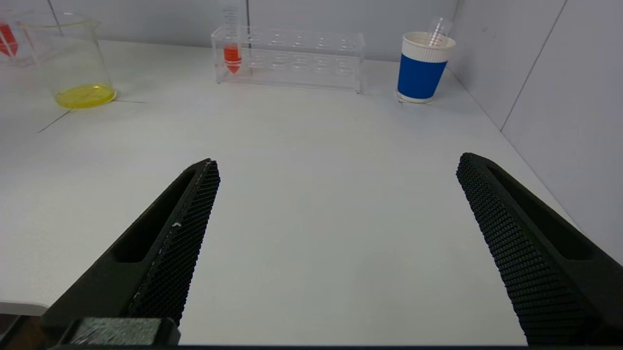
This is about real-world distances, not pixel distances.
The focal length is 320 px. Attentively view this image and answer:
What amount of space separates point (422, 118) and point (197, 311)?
388 millimetres

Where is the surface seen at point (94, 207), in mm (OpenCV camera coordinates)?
(-201, 26, 288)

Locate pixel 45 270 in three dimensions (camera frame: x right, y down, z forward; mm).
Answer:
(-202, 69, 236)

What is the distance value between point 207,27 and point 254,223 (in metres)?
0.528

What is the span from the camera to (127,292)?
0.071 meters

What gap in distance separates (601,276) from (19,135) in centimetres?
51.3

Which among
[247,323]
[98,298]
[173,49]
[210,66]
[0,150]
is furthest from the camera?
[173,49]

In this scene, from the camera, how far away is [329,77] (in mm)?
545

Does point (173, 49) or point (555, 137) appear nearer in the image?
point (555, 137)

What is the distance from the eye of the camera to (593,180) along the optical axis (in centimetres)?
29.9

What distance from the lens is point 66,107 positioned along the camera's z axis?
0.426 meters

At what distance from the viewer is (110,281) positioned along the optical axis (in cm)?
7.4

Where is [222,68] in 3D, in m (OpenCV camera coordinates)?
(-0.150, -0.182, 0.519)

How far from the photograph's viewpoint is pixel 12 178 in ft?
1.024

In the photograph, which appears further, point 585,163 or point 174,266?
point 585,163

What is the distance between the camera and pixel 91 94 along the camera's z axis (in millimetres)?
427

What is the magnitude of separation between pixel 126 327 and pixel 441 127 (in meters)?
0.456

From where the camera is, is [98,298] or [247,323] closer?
[98,298]

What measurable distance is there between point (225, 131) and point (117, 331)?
35.9cm

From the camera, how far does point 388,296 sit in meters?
0.236

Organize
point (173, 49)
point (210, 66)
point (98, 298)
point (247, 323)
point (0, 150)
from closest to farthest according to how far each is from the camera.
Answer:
point (98, 298) < point (247, 323) < point (0, 150) < point (210, 66) < point (173, 49)

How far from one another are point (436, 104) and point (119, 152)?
1.484 feet

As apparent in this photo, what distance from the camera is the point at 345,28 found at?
2.101 ft
